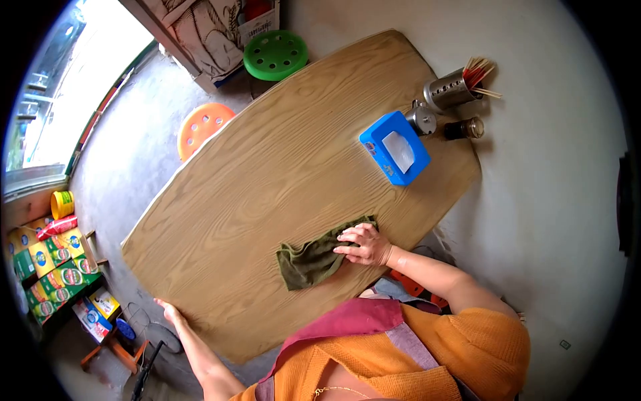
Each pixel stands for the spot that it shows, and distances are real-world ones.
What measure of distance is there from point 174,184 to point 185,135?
368mm

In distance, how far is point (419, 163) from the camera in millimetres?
445

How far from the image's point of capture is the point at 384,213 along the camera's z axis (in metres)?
0.533

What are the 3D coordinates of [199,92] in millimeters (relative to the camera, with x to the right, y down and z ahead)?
(-734, -689, 975)

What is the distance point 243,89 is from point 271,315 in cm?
114.7

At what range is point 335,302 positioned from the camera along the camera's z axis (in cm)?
56.1

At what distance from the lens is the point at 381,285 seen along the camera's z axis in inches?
21.87

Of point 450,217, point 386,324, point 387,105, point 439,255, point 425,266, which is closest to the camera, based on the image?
point 386,324

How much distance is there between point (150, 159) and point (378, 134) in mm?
1360

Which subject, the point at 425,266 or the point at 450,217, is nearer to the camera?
the point at 425,266

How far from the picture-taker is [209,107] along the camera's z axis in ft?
2.205

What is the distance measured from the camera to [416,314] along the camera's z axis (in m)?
0.237

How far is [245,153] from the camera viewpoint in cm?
45.2

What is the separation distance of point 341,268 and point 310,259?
91 millimetres

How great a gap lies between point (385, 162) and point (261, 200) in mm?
309

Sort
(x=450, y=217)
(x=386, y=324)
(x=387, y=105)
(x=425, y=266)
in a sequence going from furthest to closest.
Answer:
(x=450, y=217) → (x=387, y=105) → (x=425, y=266) → (x=386, y=324)

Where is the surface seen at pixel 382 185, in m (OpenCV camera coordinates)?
(0.169, -0.049, 0.523)

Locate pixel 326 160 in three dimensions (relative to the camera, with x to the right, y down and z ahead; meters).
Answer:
(0.021, -0.105, 0.489)

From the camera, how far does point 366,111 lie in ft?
1.586

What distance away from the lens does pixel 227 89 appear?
100.2 cm

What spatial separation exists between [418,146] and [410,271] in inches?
12.06

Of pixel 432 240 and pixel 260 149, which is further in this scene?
pixel 432 240

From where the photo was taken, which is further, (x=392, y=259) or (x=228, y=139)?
(x=392, y=259)
